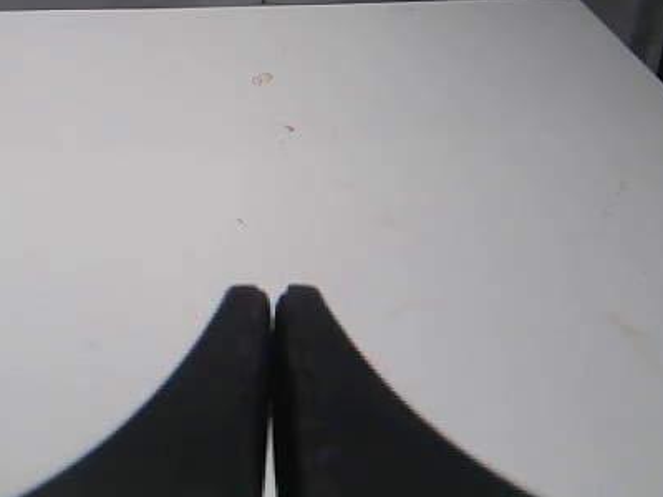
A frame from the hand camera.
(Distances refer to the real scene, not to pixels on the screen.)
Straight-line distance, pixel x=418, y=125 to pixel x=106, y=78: 217 mm.
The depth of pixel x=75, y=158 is 472 mm.
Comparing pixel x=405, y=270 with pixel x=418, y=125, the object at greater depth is pixel x=418, y=125.
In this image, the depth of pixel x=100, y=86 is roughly 542 mm.
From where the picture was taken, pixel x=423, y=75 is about 577 mm away.
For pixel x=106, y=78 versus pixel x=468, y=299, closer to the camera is pixel x=468, y=299.
